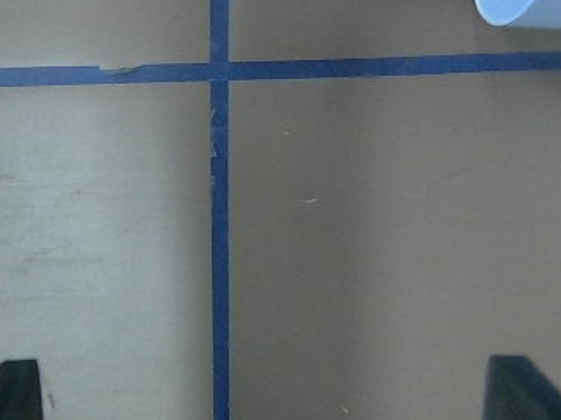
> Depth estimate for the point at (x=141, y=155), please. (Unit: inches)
The point at (x=141, y=155) sits about 15.7 inches away.
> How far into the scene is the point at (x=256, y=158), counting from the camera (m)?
It's about 0.408 meters away.
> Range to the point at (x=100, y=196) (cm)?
The point at (x=100, y=196) sits about 40.3 centimeters away.
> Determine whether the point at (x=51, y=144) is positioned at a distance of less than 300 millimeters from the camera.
No
